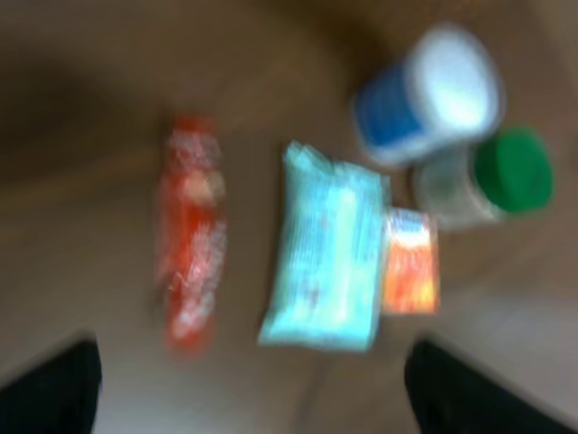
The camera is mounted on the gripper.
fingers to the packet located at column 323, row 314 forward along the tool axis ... 15.0cm
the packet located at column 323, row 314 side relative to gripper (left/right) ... Right
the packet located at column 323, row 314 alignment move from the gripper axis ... 5.1cm to the right, 11.2cm down
